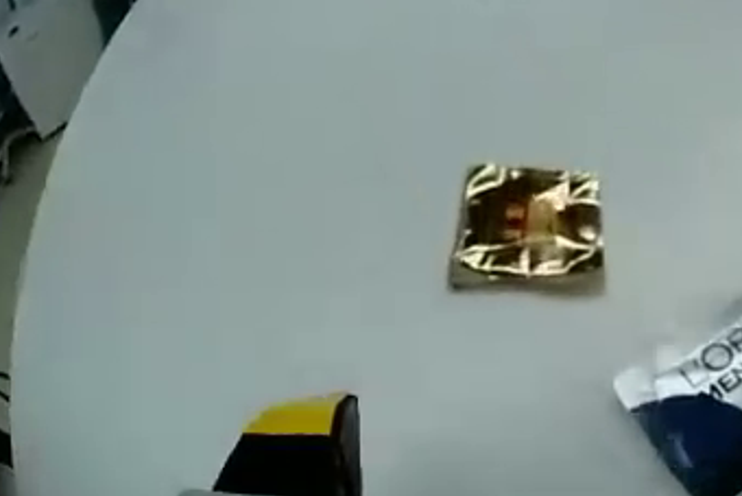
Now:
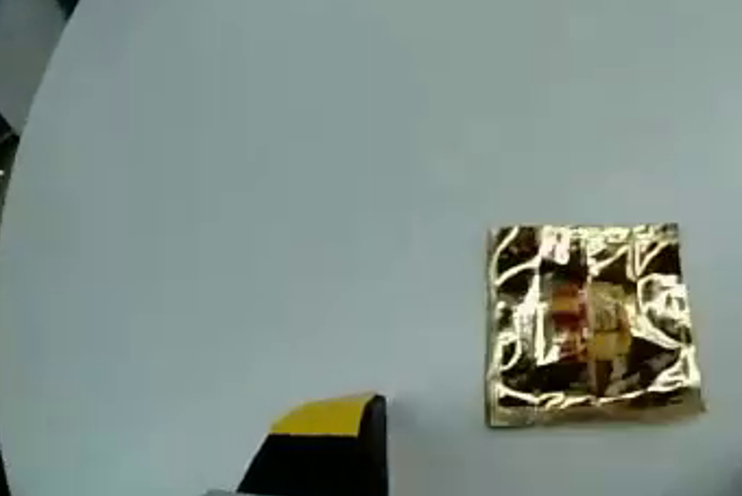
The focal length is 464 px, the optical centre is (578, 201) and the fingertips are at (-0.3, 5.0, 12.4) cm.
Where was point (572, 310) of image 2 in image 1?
[518, 216]
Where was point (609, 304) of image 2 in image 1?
[544, 214]
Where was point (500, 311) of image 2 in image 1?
[468, 215]
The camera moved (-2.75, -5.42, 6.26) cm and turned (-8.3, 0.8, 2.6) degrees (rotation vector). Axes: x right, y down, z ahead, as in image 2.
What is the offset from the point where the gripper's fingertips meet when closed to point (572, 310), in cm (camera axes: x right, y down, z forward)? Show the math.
Same point in image 1: (518, 216)
Lens distortion: small
With the camera's turn undone = (518, 216) rotated by (8.3, -0.8, -2.6) degrees = (510, 151)
Parallax in y = 151 − 310 = -159 px
Pixels from centre = 151 − 201 = -50 px
Depth = (focal length × move down − pixels from centre × move ahead) ÷ parallax = (464 × (-5.42) − (-50) × 6.26) ÷ (-159) = (-2514.88 − (-313)) ÷ (-159) = -2201.88 ÷ (-159) = 13.8 cm
Right of the camera = (x − centre x) × depth ÷ focal length = (572 − 578) × 13.8 ÷ 464 = -0.2 cm
Down from the camera = (y − centre y) × depth ÷ focal length = (310 − 201) × 13.8 ÷ 464 = 3.2 cm
Offset = (right, down, depth) − fingertips = (-0.2, 3.2, 13.8) − (-0.3, 5.0, 12.4) = (0.1, -1.8, 1.4) cm
Between the fingers? maybe
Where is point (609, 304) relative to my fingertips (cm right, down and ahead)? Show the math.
Same point in image 1: (544, 214)
Lens distortion: small
With the camera's turn undone = (544, 214) rotated by (8.3, -0.8, -2.6) degrees = (536, 148)
Parallax in y = 148 − 304 = -156 px
Pixels from centre = 148 − 201 = -53 px
Depth = (focal length × move down − pixels from centre × move ahead) ÷ parallax = (464 × (-5.42) − (-53) × 6.26) ÷ (-156) = (-2514.88 − (-331.78)) ÷ (-156) = -2183.1 ÷ (-156) = 14.0 cm
Right of the camera = (x − centre x) × depth ÷ focal length = (609 − 578) × 14.0 ÷ 464 = 0.9 cm
Down from the camera = (y − centre y) × depth ÷ focal length = (304 − 201) × 14.0 ÷ 464 = 3.1 cm
Offset = (right, down, depth) − fingertips = (0.9, 3.1, 14.0) − (-0.3, 5.0, 12.4) = (1.2, -1.9, 1.6) cm
Between the fingers? no
